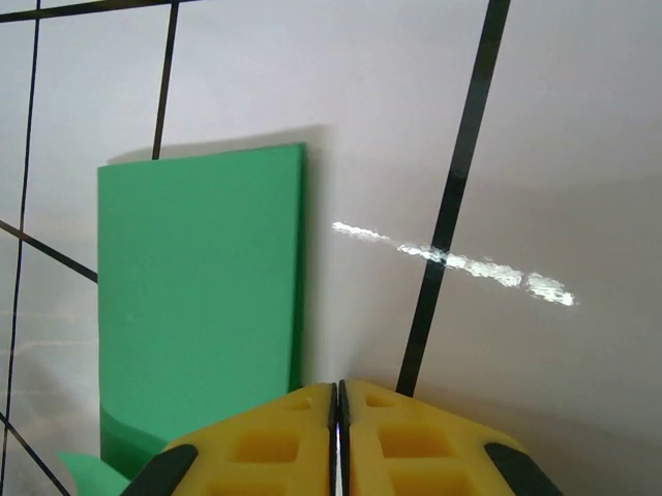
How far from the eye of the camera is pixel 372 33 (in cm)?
8.9

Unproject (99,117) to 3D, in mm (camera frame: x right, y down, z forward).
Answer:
(-87, -51, 152)

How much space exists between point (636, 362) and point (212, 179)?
0.105m

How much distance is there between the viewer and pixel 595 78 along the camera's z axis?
0.220ft

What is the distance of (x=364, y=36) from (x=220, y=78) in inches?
1.83

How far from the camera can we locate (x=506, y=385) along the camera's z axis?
76 mm

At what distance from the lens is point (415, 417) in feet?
0.232

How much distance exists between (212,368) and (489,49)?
10.7 centimetres

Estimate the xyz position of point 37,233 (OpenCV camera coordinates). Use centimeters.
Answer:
(-13.3, -0.9, 18.4)

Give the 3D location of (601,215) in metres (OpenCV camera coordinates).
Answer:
(0.045, -0.006, 0.067)

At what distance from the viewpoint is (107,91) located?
14.9 cm

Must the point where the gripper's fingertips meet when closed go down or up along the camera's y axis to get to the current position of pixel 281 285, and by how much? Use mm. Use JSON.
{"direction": "up", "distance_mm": 26}

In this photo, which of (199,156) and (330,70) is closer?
(330,70)

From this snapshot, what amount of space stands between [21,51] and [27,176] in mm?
58

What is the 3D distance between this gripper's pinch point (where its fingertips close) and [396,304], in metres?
0.027

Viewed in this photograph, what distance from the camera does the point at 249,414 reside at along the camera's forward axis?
0.073 metres

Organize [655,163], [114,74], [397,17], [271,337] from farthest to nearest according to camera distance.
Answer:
[114,74]
[271,337]
[397,17]
[655,163]

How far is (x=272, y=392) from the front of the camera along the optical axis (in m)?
0.108

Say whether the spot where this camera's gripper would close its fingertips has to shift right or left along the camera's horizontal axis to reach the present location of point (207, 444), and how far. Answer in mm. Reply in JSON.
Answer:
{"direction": "left", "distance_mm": 21}

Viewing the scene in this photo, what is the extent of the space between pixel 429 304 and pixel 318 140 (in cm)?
4.6

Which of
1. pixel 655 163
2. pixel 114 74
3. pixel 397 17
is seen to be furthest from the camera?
pixel 114 74

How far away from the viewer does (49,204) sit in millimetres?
177

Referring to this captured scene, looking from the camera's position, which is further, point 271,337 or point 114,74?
point 114,74

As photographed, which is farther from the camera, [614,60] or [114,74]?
[114,74]

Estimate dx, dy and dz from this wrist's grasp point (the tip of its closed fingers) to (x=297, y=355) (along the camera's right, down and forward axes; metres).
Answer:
(-0.011, -0.008, 0.012)

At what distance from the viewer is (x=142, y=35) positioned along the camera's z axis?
0.447 feet

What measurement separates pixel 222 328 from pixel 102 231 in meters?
0.069
